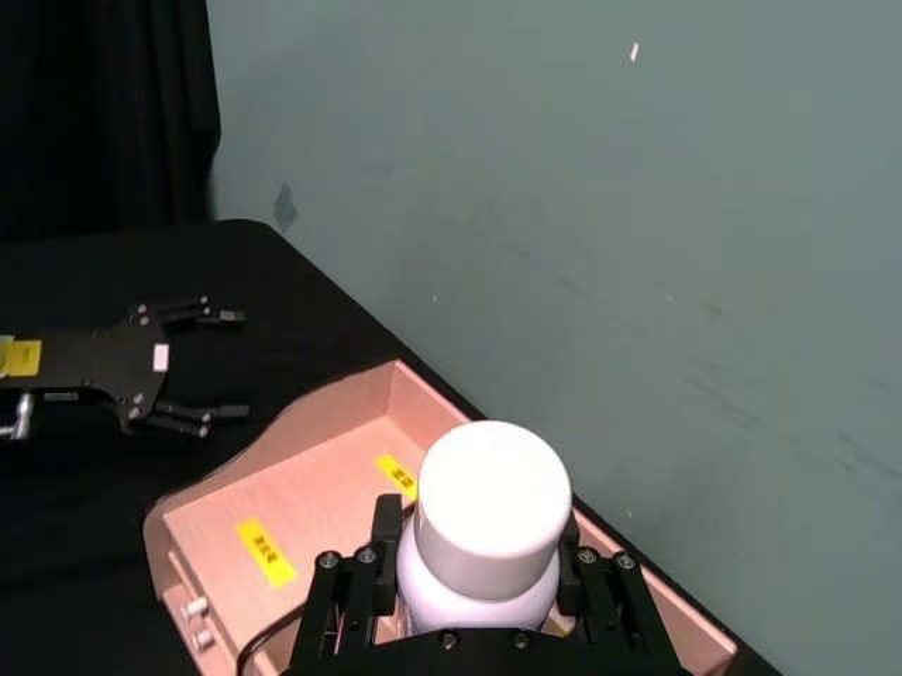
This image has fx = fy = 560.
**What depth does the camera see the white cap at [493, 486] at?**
4.7 inches, roughly.

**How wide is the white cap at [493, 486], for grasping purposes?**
About 1.2 inches.

